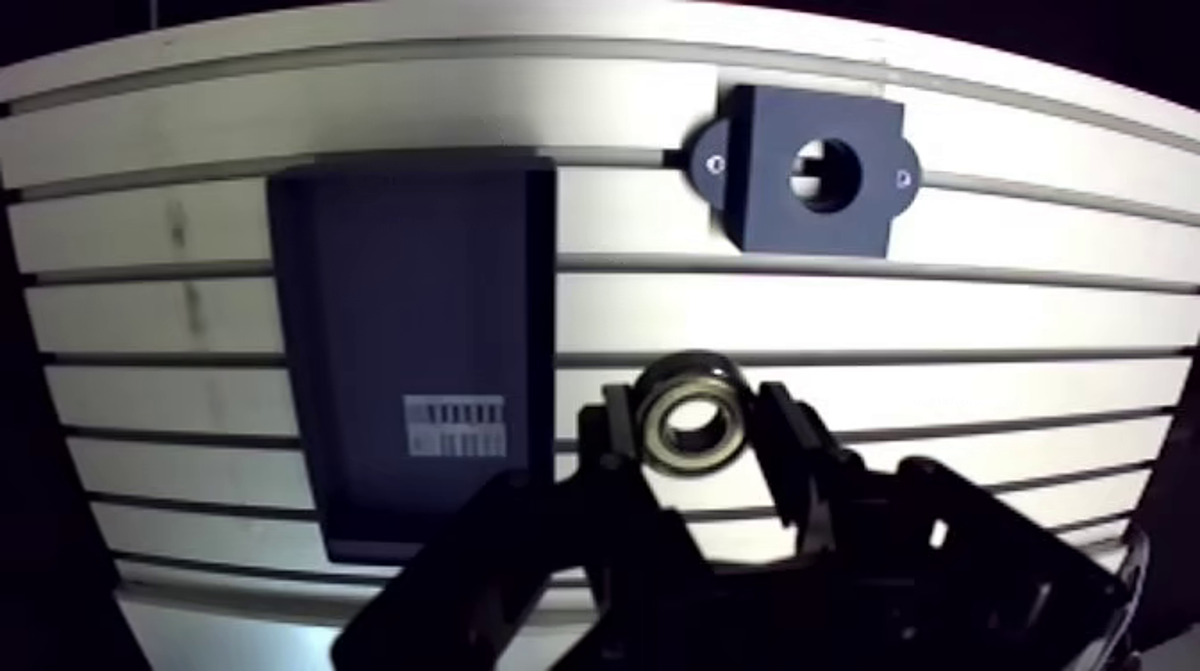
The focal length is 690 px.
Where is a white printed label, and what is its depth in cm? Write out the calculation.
Pixel: (452, 422)
Opposite edges: (406, 427), (504, 427)
Span in pixels = 504 - 406 = 98 px
Physical span ~ 5.1 cm
Distance = focal length * physical span / span in pixels = 690 * 5.1 / 98 = 35.9 cm
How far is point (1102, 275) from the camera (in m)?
0.336
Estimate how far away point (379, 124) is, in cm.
28.9
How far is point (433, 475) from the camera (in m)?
0.354
